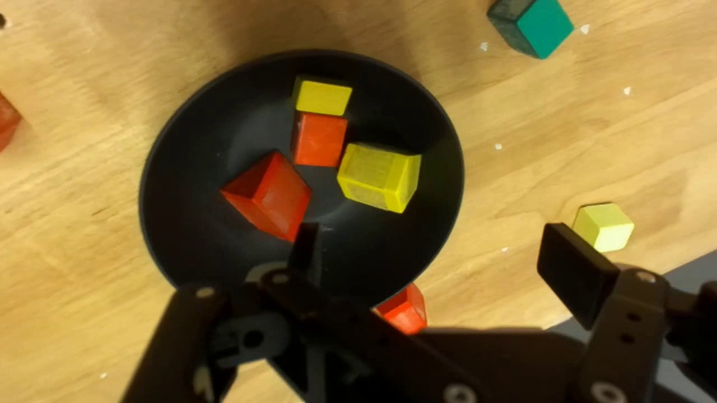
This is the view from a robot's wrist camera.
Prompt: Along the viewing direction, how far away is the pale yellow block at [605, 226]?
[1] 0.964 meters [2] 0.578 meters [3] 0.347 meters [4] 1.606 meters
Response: 3

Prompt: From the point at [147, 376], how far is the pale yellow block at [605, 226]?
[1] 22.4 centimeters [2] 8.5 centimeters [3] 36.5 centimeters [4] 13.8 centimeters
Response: 3

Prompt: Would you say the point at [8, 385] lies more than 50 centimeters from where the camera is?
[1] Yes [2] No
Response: 2

